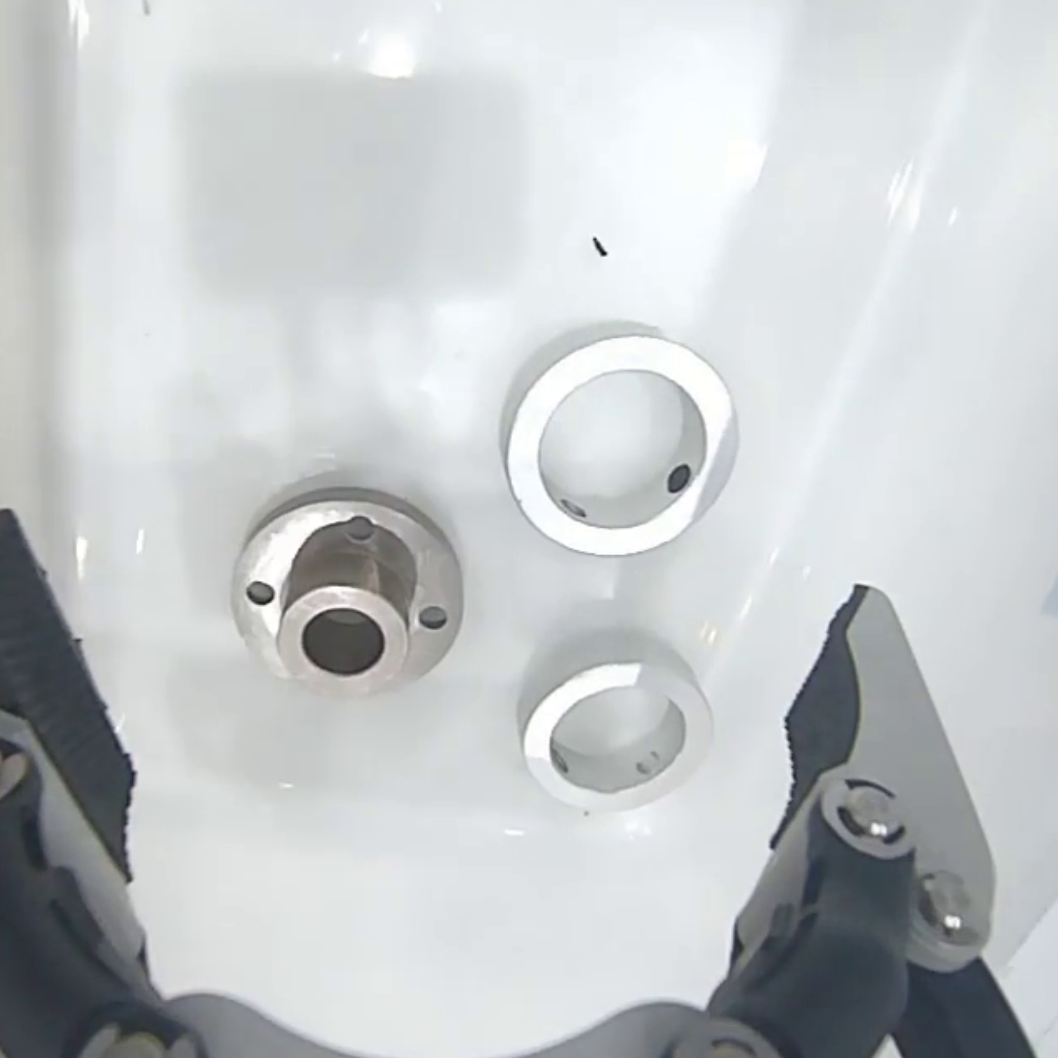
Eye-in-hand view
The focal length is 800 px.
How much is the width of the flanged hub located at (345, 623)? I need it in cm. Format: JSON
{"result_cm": 5.5}
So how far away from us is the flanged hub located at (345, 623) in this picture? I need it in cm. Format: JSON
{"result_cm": 18.5}
